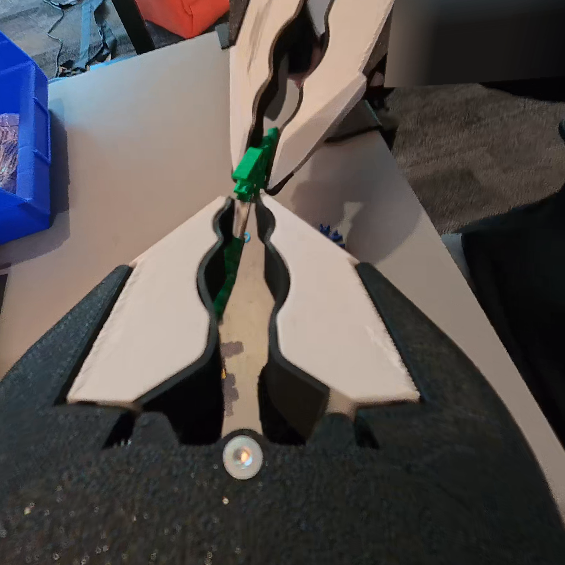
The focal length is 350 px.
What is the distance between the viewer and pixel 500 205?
1091 mm

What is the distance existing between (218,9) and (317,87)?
1727 millimetres

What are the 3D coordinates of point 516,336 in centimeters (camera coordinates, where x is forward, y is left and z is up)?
(34.6, -20.6, -4.3)

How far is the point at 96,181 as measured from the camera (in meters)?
0.335

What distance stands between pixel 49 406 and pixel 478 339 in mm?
271

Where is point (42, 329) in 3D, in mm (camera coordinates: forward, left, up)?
(287, 207, -38)

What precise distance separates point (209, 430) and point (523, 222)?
1.157 feet

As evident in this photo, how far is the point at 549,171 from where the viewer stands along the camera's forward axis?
1.116m

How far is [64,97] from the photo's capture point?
38.1 centimetres

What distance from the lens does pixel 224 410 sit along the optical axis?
0.856 ft

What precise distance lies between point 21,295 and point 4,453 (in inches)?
12.30

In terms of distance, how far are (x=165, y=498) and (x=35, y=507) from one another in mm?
17

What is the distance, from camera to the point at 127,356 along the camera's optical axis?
0.231ft

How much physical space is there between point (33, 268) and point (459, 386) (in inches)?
14.13

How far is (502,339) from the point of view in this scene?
0.363 meters

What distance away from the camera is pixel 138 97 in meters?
0.371

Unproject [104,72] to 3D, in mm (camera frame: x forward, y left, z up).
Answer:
(391, 230, 270)

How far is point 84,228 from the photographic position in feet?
1.042
